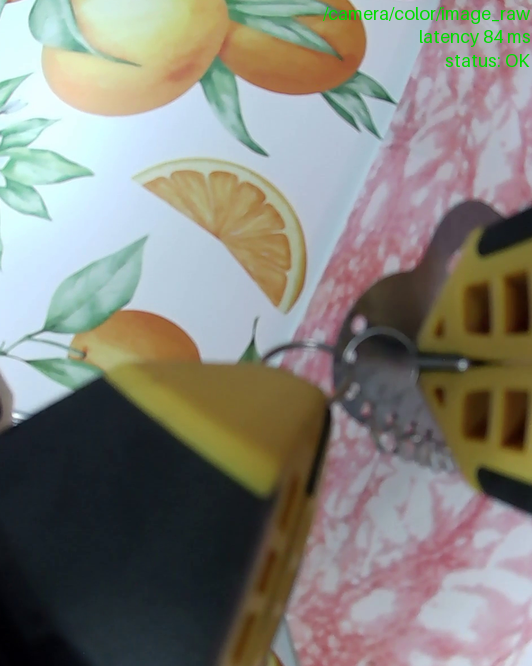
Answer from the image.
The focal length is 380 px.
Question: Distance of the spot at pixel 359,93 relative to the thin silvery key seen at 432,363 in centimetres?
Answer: About 62.3 cm

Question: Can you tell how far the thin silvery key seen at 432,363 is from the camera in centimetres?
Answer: About 7.8 cm

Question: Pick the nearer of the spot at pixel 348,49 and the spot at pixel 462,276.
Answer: The spot at pixel 462,276

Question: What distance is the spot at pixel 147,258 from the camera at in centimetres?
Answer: About 60.8 cm

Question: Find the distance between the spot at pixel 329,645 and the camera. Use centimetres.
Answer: About 36.4 cm

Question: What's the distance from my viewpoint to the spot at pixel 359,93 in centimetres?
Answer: About 52.4 cm

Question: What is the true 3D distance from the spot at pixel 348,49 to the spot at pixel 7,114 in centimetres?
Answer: About 57.2 cm

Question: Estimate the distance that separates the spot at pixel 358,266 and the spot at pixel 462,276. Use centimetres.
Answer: About 50.2 cm

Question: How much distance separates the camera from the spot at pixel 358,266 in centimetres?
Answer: About 55.2 cm

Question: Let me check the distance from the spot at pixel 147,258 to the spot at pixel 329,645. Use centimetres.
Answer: About 66.6 cm

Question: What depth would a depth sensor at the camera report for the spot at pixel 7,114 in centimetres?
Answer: About 40.6 cm

